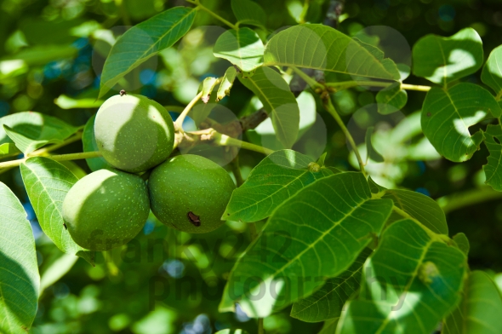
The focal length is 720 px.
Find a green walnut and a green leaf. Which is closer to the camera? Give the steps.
Green walnut: pixel (190, 193), depth ≈ 38.3 cm
Green leaf: pixel (306, 244), depth ≈ 30.4 cm
Compare the depths: 30.4 < 38.3
Answer: green leaf
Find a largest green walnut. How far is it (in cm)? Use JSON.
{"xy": [105, 209], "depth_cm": 36.9}
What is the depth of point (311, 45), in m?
0.364
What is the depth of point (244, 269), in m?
0.295
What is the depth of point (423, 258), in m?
0.302
